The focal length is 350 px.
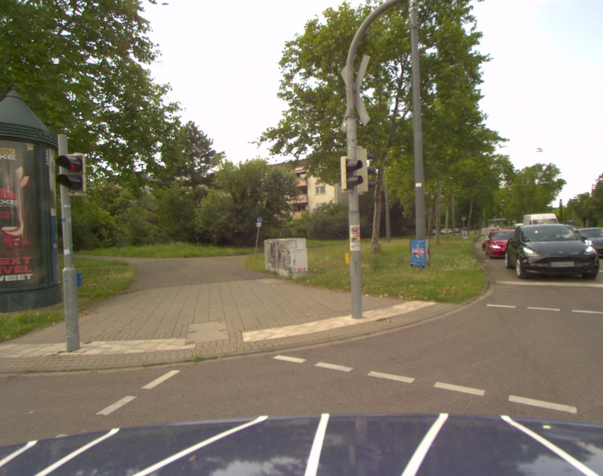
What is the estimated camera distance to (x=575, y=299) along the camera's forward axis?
24.2 ft

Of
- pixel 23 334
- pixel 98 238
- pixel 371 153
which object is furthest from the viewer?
pixel 98 238

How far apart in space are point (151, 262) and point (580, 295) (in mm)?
23148

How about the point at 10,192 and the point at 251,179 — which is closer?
the point at 10,192

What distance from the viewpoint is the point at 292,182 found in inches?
1373

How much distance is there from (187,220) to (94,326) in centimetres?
2995

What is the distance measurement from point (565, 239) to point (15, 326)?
48.9 feet

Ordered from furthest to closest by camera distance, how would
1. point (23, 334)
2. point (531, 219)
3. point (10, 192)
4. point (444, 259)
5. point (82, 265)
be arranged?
point (531, 219), point (82, 265), point (444, 259), point (10, 192), point (23, 334)

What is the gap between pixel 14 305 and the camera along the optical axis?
338 inches

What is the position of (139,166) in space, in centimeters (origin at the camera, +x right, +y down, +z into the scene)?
(-789, -350, 1781)

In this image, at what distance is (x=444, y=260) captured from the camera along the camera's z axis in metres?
15.1

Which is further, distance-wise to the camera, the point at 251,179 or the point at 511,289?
the point at 251,179

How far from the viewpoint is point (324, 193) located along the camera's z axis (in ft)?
181

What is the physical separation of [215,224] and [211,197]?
3.20 meters

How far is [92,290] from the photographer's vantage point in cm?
1247

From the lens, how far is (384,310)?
742 centimetres

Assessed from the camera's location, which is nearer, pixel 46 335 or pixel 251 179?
pixel 46 335

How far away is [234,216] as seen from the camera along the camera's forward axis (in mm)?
31449

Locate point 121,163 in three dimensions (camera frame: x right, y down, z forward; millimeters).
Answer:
(-7672, -3180, 15687)

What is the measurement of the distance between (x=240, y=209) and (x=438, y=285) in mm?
23656

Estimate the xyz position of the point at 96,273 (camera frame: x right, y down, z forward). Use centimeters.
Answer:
(-941, 167, 1698)

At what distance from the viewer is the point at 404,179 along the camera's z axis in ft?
81.3

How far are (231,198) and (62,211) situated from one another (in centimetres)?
2710
